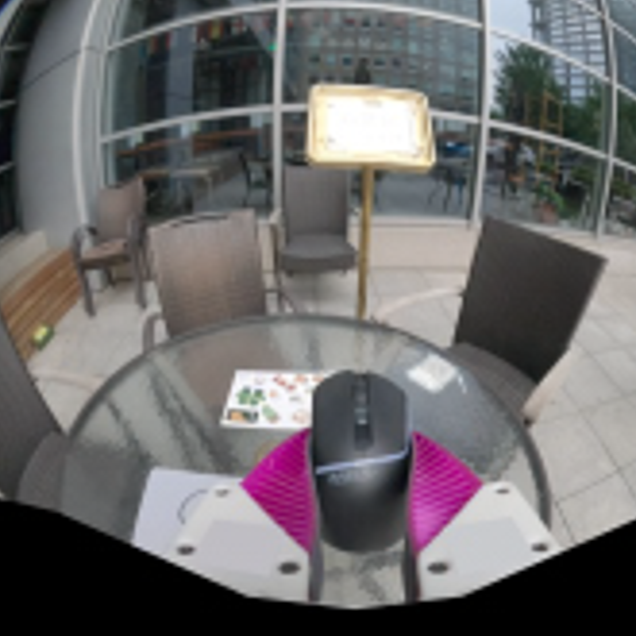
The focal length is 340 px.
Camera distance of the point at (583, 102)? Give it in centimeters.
I'd estimate 205.5 centimeters.

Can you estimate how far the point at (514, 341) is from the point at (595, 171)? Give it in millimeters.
Approximately 3127 millimeters.

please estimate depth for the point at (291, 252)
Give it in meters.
2.272 meters, roughly.

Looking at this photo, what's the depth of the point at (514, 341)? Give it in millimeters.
It's roughly 1124 millimeters from the lens.

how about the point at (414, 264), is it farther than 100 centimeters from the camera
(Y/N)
Y

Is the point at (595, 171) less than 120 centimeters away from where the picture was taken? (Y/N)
N

